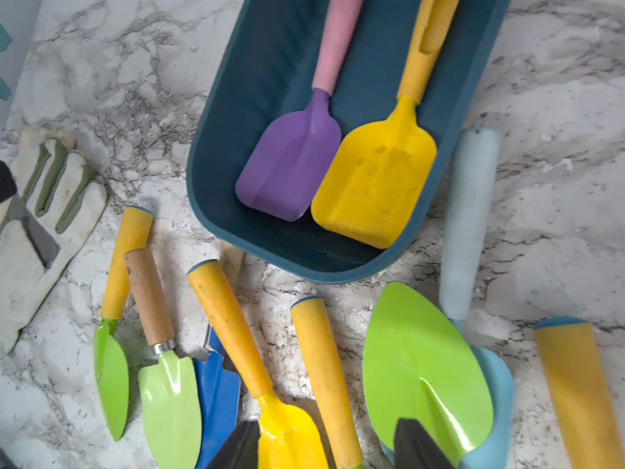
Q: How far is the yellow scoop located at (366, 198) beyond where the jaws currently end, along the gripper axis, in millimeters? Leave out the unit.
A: 149
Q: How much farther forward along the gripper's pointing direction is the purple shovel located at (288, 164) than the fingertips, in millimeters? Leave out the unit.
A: 190
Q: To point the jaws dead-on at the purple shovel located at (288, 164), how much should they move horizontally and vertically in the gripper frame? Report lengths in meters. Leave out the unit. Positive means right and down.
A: [-0.027, -0.049]
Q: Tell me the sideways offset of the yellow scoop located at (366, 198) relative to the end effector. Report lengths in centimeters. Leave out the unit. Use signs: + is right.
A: +3.2
